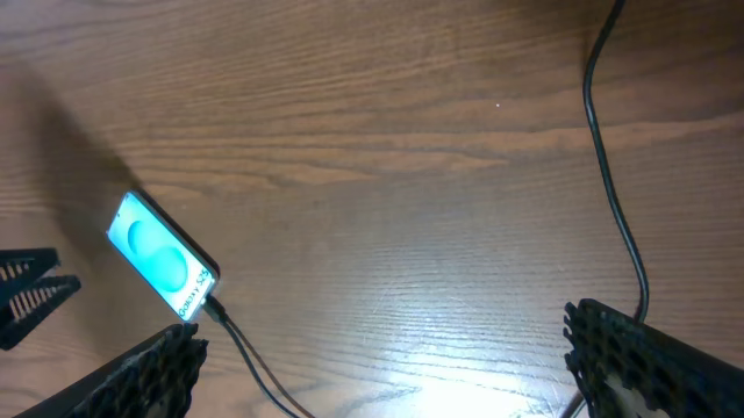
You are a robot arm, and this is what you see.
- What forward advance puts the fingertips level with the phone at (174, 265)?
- 0.250 meters
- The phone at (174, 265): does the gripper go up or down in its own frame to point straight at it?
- Down
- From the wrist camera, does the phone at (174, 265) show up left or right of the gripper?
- Left
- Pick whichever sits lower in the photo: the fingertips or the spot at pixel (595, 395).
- The spot at pixel (595, 395)
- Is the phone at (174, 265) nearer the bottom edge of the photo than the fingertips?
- No
